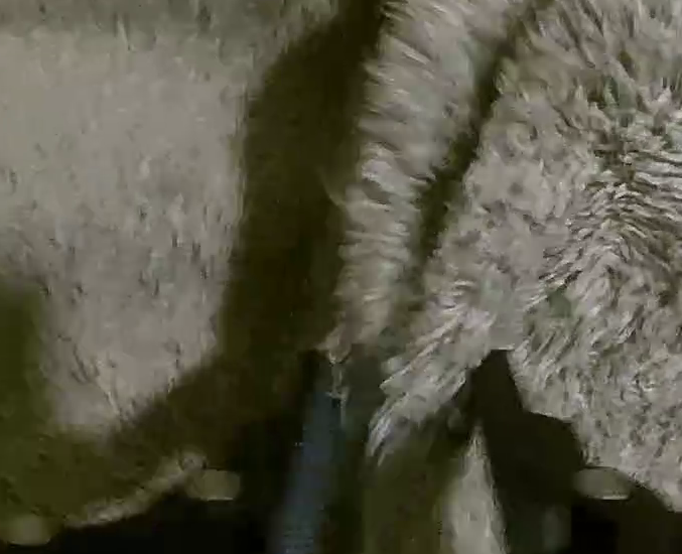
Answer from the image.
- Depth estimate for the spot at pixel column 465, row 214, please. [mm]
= 122
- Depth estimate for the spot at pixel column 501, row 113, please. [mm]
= 121
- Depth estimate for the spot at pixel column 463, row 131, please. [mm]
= 122
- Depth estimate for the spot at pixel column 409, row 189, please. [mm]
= 123
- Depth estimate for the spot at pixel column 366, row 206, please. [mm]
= 123
